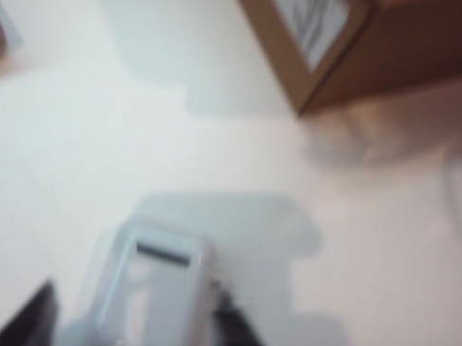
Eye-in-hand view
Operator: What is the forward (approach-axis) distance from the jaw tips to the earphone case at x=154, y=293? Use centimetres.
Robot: 4.8
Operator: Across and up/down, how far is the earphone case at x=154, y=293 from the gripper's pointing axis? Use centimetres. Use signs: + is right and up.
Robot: [0.1, -5.5]
